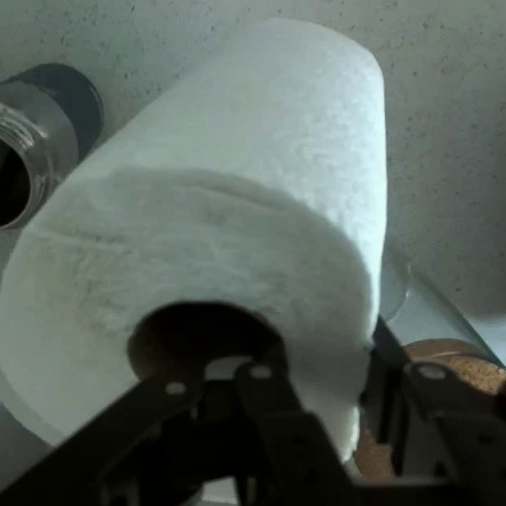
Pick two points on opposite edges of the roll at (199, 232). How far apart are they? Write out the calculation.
Physical size ~ 8.9 cm
Edges: (30, 222), (383, 244)
Size in pixels = sqrt((383 - 30)**2 + (244 - 222)**2) = 354 px
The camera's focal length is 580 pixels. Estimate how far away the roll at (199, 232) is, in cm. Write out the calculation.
Distance from the camera = focal length * physical size / size in pixels = 580 * 8.9 / 354 = 14.6 cm
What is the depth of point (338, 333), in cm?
14.7
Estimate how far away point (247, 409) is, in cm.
11.2
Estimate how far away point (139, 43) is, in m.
0.45
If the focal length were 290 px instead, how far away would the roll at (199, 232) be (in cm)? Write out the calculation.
Distance from the camera = focal length * physical size / size in pixels = 290 * 8.9 / 354 = 7.3 cm
